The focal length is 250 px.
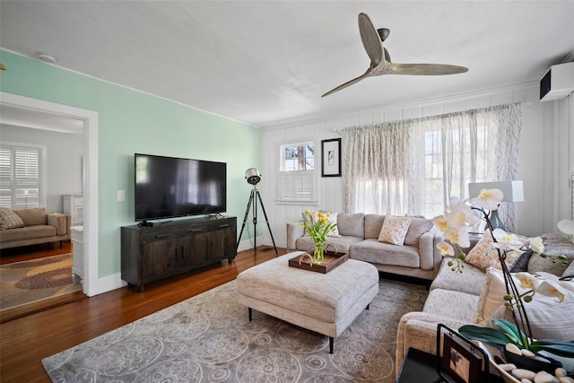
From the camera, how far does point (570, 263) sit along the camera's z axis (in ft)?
5.85

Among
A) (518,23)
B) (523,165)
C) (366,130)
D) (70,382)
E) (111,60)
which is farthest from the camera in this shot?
(366,130)

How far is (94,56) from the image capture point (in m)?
2.56

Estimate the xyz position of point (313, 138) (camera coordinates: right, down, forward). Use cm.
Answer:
(52, -104, 501)

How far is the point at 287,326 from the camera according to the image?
92.7 inches

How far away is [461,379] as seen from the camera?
813mm

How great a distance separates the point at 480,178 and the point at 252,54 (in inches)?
133

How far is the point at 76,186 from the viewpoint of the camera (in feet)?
20.9

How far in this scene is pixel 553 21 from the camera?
2033mm

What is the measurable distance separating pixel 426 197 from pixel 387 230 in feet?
2.90

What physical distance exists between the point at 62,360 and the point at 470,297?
10.2 feet

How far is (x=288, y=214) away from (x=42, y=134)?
5.99 metres

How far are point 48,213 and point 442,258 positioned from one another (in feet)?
24.4

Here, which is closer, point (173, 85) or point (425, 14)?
point (425, 14)

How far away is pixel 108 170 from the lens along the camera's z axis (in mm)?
3201

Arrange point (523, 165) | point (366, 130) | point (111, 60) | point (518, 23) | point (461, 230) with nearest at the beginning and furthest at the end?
point (461, 230) → point (518, 23) → point (111, 60) → point (523, 165) → point (366, 130)

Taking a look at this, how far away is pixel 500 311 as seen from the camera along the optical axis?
1.02 meters

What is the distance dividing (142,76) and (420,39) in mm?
3025

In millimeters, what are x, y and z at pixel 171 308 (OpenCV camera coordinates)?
(-1231, 1245, 2711)

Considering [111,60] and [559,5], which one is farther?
[111,60]

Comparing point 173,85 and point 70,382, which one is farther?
point 173,85

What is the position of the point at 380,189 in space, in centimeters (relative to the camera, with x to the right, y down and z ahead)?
(156, -3, 421)

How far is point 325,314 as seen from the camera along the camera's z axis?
1.92 m
